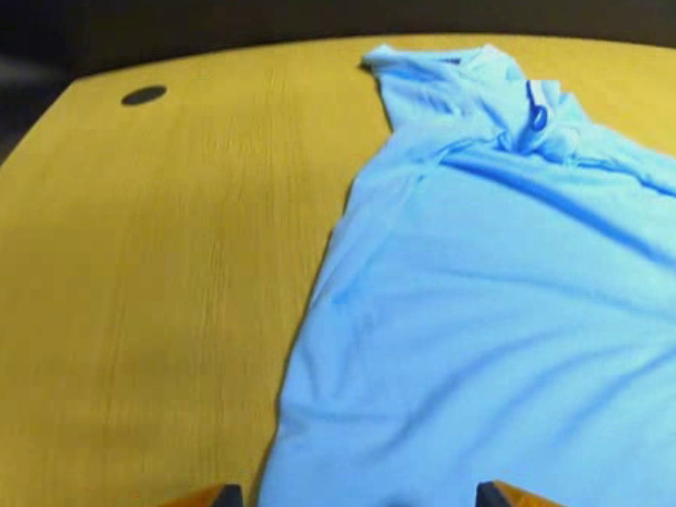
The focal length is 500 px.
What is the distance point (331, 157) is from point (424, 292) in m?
0.17

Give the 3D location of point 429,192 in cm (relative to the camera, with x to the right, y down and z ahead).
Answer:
(6.1, -4.7, 32.5)

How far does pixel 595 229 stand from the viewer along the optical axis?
29.1 cm

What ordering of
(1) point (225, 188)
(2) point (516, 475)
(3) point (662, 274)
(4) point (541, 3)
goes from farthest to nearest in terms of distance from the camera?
(4) point (541, 3)
(1) point (225, 188)
(3) point (662, 274)
(2) point (516, 475)

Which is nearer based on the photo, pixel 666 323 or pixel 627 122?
pixel 666 323

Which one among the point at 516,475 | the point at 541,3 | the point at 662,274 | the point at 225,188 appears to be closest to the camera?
the point at 516,475

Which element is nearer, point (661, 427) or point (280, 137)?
point (661, 427)

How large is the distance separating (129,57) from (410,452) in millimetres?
559

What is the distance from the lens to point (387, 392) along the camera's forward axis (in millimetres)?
213

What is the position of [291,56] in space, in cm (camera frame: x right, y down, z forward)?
(-5.8, -27.1, 54.8)

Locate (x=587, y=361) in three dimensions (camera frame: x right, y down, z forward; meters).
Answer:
(0.124, 0.060, 0.216)

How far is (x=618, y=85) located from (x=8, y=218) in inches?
25.84

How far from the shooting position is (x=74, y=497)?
17.3 cm

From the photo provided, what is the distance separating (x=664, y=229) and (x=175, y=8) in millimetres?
545

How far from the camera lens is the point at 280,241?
298 mm

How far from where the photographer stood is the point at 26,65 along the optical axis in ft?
1.50

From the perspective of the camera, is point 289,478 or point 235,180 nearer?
point 289,478

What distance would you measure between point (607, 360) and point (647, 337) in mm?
34

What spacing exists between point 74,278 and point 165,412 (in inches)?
5.15

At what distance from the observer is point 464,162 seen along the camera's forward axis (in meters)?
0.34

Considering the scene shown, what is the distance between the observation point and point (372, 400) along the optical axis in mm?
211

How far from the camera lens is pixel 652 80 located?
0.51 meters

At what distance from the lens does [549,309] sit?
0.24 meters
